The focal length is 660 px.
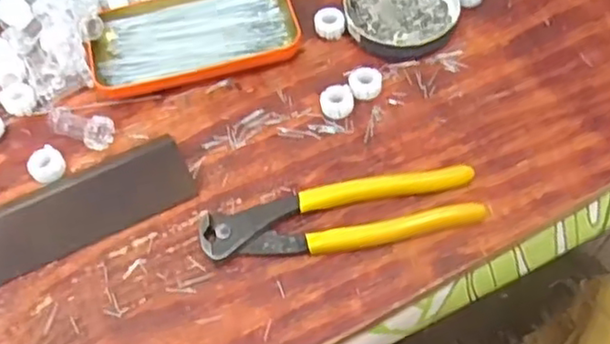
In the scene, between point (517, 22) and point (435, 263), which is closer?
point (435, 263)

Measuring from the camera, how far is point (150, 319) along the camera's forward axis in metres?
0.377

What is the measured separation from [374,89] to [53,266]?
0.761ft

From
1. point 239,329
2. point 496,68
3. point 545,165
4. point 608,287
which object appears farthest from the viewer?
point 608,287

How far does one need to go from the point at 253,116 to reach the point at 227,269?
0.112m

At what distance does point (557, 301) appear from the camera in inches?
44.22

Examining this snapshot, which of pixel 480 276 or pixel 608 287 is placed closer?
pixel 480 276

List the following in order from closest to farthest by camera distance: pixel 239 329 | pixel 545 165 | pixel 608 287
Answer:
pixel 239 329
pixel 545 165
pixel 608 287

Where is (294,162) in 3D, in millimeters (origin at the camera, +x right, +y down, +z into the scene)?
(-7, -6, 425)

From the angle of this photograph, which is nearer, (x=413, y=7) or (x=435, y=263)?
(x=435, y=263)

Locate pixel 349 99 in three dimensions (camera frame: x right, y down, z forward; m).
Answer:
(0.030, -0.048, 0.438)

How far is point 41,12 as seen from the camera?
47.0 cm

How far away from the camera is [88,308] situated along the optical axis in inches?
15.04

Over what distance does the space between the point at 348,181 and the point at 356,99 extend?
69 mm

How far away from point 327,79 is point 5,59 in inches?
8.94

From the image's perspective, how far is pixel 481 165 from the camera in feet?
1.372

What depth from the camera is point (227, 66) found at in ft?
1.536

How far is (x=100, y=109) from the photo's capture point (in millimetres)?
453

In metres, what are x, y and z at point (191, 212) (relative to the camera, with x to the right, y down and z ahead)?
(-0.071, 0.025, 0.412)

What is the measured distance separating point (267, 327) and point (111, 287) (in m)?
0.096

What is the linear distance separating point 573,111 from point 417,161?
11.1 cm

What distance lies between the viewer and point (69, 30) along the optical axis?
46.7 cm

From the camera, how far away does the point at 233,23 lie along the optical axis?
483 millimetres
